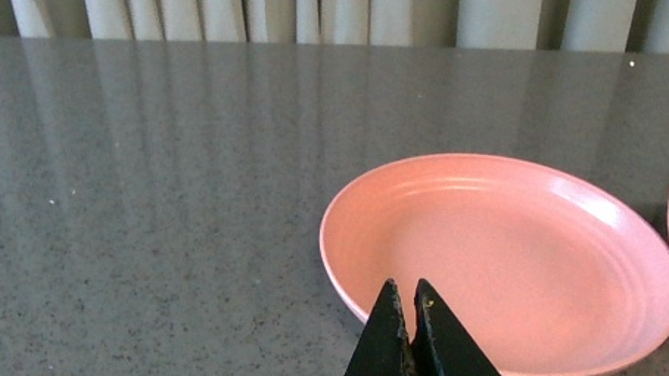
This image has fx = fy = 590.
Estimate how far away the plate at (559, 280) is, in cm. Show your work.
Real size ~ 19.1 cm
Opposite edges: (339, 192), (668, 335)
Size in the image = sqrt((668 - 339)**2 + (335 - 192)**2) = 359 px
Distance = focal length * real size / size in the image = 590 * 19.1 / 359 = 31.4 cm
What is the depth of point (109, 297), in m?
0.32
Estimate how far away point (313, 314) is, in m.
0.31
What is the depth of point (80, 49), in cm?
69.7
